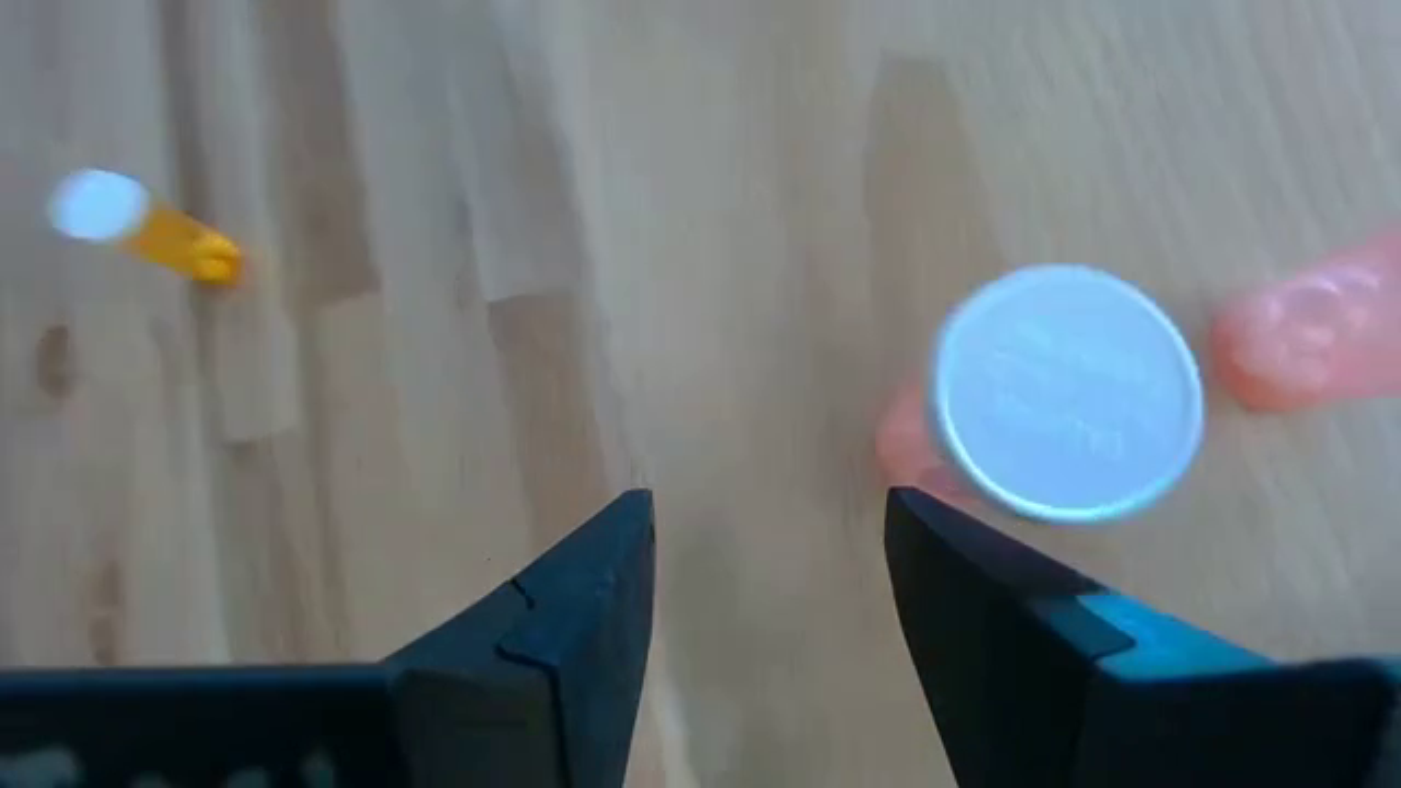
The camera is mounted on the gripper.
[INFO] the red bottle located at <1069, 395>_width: 1 inch
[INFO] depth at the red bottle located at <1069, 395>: 3 inches
